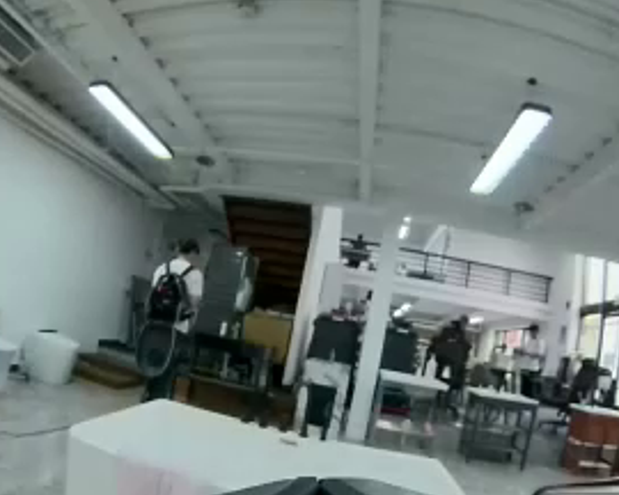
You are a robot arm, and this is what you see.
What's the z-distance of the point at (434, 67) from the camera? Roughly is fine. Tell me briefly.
Roughly 216 cm.

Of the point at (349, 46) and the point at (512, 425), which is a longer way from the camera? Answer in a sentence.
The point at (512, 425) sits farther back.

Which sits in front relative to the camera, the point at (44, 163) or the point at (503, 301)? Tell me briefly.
Closer: the point at (44, 163)

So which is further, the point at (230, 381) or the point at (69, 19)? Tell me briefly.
The point at (230, 381), by depth.

